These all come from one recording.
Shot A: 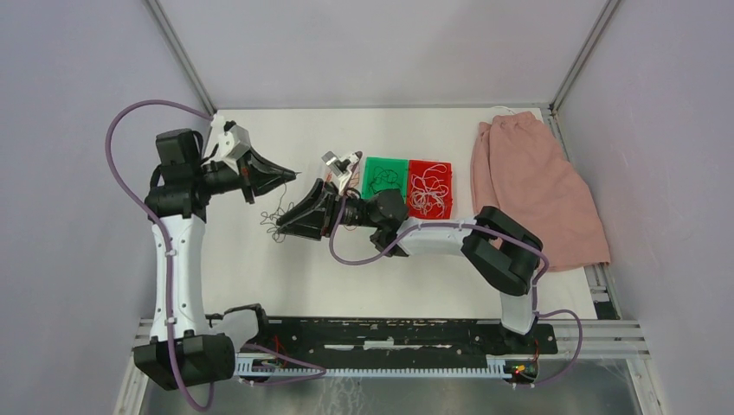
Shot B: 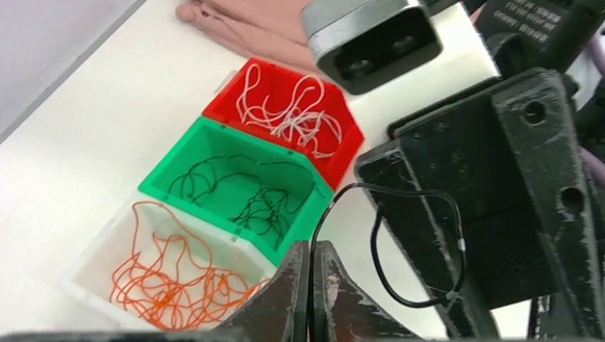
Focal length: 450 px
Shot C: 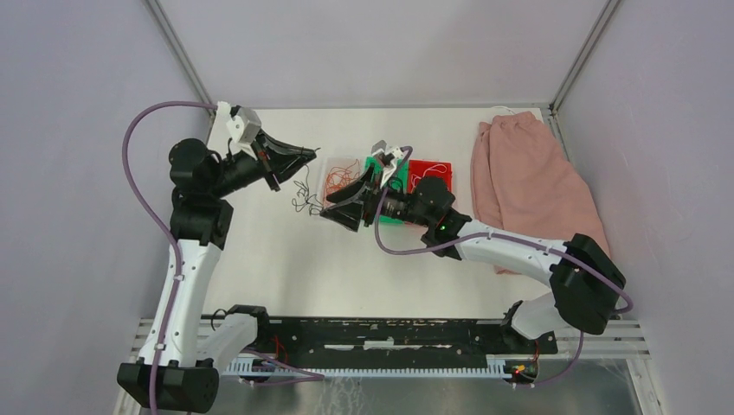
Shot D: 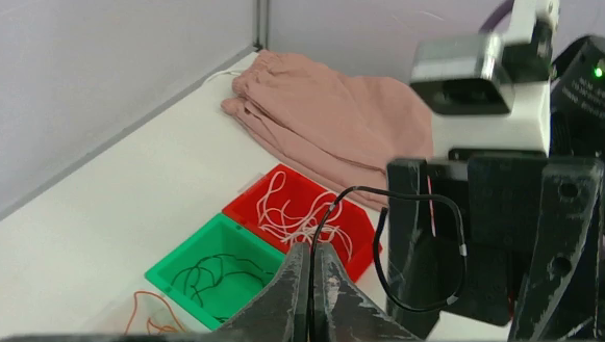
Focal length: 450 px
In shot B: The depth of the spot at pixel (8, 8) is 61.3 cm.
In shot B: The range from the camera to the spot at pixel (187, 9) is 76.5 cm.
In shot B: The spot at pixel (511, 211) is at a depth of 17.3 cm.
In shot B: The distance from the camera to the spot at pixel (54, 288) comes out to 49.4 cm.
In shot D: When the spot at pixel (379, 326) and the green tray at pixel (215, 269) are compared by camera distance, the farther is the green tray at pixel (215, 269).
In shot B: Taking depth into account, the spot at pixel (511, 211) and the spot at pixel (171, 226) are 37.4 cm apart.
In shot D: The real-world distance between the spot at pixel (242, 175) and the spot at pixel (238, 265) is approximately 18.2 cm.
